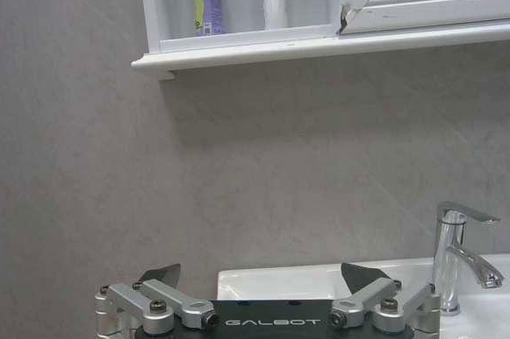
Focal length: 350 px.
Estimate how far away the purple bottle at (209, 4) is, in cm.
55.2
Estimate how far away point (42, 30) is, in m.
0.613
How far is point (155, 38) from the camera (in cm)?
50.9
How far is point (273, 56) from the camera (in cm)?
49.2
